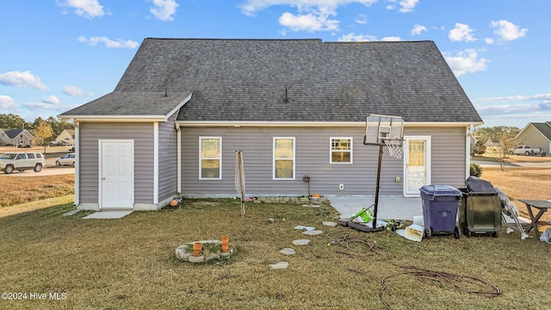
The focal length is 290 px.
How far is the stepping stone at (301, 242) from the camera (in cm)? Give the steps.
Edge pixels: (292, 242), (309, 242)
Physical span ≈ 35.2 cm
Span in the image = 309 - 292 = 17 px
Distance = focal length × physical span / span in the image = 290 × 35.2 / 17 = 600.5 cm
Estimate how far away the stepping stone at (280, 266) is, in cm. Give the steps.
Edge pixels: (269, 266), (289, 264)
Physical span ≈ 31.9 cm
Span in the image = √((289 - 269)² + (266 - 264)²) = 20 px
Distance = focal length × physical span / span in the image = 290 × 31.9 / 20 = 462.6 cm
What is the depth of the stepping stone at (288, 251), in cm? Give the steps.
Edge pixels: (279, 251), (295, 251)
Physical span ≈ 29.5 cm
Span in the image = 295 - 279 = 16 px
Distance = focal length × physical span / span in the image = 290 × 29.5 / 16 = 534.7 cm
